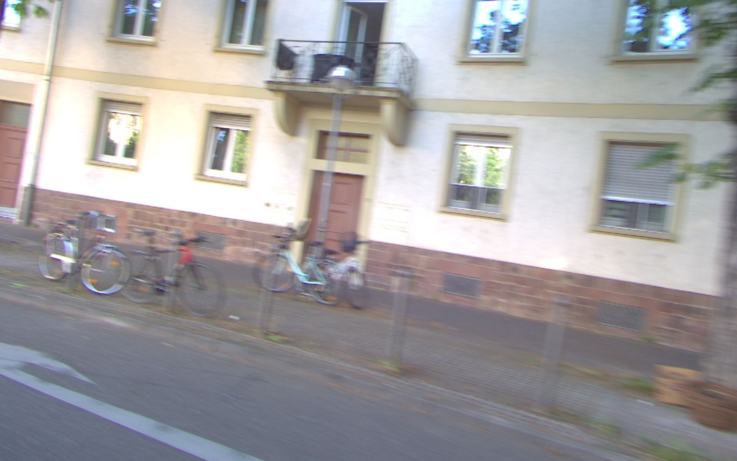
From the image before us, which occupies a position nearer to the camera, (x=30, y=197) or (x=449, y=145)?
(x=449, y=145)

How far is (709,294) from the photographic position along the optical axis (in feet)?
25.9

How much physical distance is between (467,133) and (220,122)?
6208 millimetres

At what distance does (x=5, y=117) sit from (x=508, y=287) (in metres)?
14.4

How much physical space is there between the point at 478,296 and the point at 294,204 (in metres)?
4.70

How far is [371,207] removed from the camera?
11147 millimetres

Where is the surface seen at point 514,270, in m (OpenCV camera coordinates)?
(2.82, 0.74, 9.59)

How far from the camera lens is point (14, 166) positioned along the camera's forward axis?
48.3ft

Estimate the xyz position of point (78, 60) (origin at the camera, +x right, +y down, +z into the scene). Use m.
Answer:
(-7.32, -4.18, 13.63)

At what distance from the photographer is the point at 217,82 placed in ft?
41.5

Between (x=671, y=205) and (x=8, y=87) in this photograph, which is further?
(x=8, y=87)

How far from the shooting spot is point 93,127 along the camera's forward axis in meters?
13.5

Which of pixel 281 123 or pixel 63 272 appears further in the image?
pixel 281 123

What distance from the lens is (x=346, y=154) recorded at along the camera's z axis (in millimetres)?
11681

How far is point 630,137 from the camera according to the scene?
28.4 ft

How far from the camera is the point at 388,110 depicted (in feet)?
33.7

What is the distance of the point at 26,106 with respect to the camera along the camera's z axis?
14678mm

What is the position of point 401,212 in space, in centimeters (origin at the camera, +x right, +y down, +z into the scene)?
(73, -36, 1084)

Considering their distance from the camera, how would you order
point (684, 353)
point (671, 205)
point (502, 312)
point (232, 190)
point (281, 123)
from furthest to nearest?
point (232, 190), point (281, 123), point (502, 312), point (671, 205), point (684, 353)

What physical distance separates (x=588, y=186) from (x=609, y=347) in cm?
292

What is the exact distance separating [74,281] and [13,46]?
987 centimetres

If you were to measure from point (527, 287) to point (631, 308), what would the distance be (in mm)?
1830

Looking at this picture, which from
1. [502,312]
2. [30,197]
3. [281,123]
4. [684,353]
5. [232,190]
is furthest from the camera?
[30,197]
